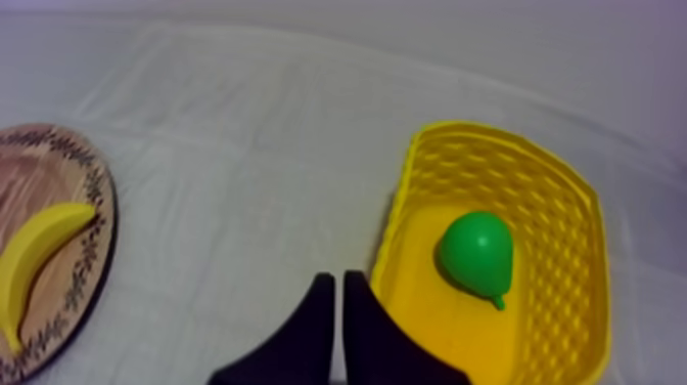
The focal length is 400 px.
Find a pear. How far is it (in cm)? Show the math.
Location: (477, 251)
Endpoints: (464, 287), (502, 221)
Size in pixels = sqrt((502 - 464)^2 + (287 - 221)^2) = 76 px
True size: about 6.6 cm
Distance = focal length * true size / size in pixels = 400 * 6.6 / 76 = 34.7 cm
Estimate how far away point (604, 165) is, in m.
0.500
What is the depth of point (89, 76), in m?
0.401
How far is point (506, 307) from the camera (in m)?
0.344
